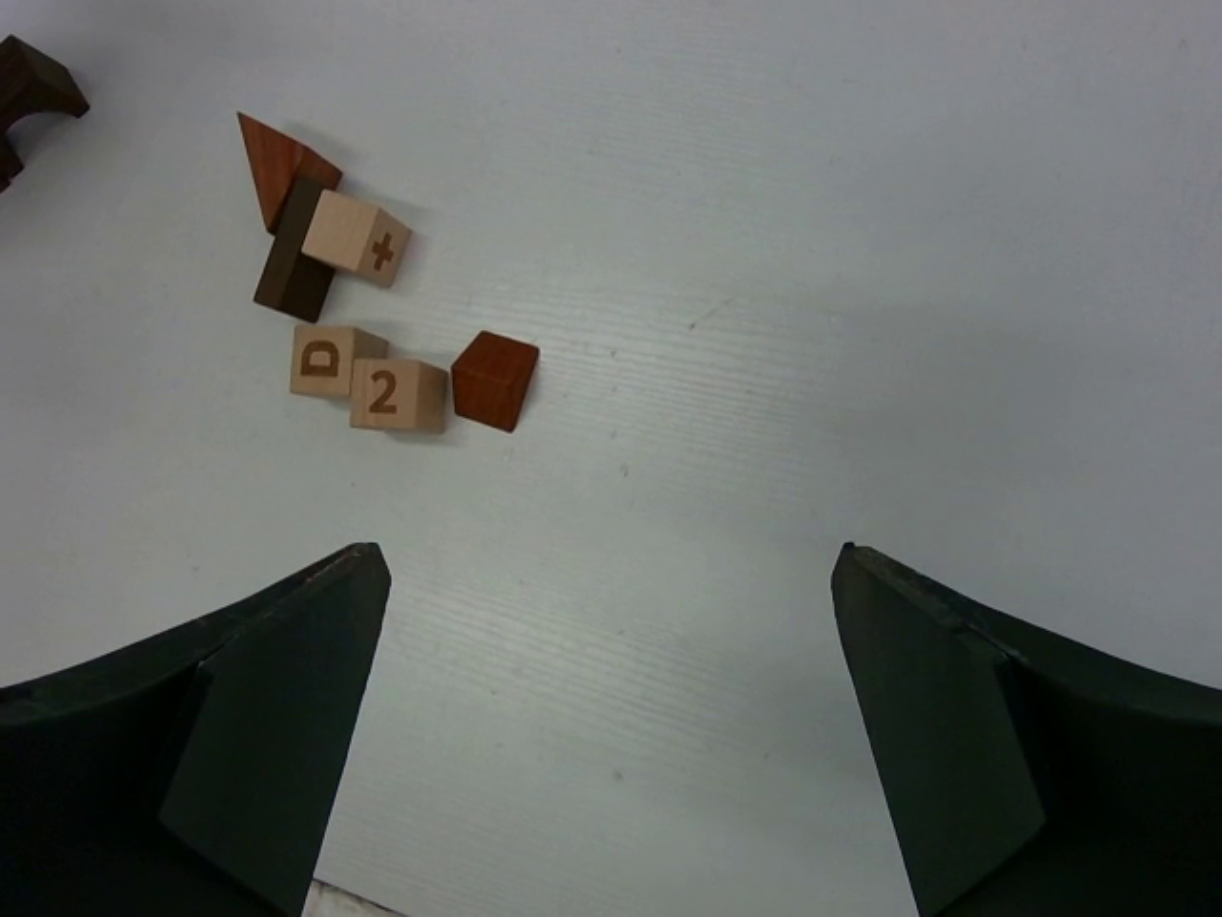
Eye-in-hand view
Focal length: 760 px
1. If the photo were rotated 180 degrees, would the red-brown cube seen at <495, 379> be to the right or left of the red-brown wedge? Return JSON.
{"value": "left"}
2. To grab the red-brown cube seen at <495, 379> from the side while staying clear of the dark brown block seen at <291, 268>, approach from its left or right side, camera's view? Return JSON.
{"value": "right"}
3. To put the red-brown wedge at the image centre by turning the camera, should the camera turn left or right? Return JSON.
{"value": "left"}
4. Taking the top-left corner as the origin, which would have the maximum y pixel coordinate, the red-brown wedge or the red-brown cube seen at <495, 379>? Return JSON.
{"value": "the red-brown cube"}
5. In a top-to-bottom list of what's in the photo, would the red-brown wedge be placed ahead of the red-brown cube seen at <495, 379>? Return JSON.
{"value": "yes"}
